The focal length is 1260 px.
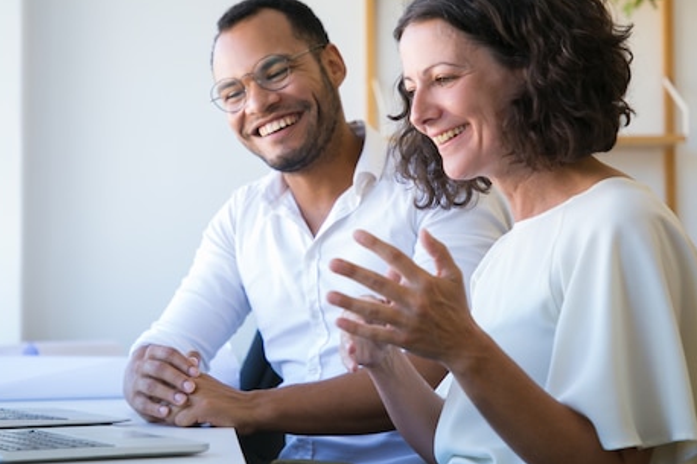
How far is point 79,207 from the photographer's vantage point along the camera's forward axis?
408 centimetres

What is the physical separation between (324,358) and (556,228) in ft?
2.75

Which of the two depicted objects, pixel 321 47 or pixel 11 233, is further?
pixel 11 233

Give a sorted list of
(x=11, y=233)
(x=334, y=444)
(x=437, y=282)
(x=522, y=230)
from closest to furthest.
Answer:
(x=437, y=282) < (x=522, y=230) < (x=334, y=444) < (x=11, y=233)

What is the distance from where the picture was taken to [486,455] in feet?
4.50

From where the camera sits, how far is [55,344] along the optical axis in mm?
3142

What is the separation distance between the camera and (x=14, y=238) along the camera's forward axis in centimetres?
386

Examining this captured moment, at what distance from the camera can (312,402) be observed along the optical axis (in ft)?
6.08

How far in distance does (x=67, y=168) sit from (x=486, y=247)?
2.35 m

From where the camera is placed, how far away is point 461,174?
1.53m

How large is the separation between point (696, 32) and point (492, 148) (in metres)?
3.10

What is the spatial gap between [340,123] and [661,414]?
3.88 ft

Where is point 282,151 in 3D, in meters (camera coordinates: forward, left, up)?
(2.25, 0.12, 0.14)

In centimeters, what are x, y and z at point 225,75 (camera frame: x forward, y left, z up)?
(227, 22, 28)

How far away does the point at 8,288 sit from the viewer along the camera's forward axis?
387 centimetres

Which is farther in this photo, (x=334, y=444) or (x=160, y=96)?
(x=160, y=96)

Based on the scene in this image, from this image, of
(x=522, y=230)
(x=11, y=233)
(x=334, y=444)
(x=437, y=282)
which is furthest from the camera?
(x=11, y=233)

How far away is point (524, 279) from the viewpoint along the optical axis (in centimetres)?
139

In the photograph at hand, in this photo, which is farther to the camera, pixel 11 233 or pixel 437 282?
pixel 11 233

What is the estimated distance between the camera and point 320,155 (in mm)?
2275

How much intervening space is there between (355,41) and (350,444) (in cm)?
237

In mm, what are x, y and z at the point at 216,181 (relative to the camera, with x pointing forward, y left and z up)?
(4142, 434, 166)

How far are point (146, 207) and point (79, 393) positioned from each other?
6.69ft
